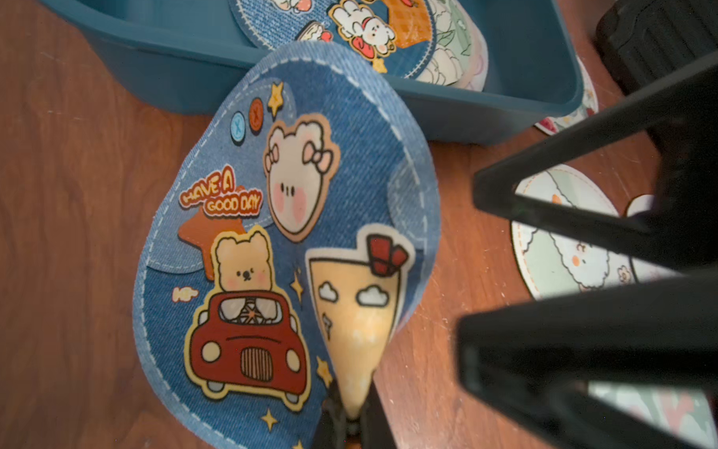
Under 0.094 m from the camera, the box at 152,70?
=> no
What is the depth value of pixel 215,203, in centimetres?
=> Depth: 12.6 cm.
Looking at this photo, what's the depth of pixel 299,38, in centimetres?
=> Its depth is about 21.1 cm.
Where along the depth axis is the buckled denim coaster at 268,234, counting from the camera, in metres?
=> That's 0.112 m.
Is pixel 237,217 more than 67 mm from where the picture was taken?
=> yes
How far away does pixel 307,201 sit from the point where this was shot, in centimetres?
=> Somewhere near 9.3 cm.
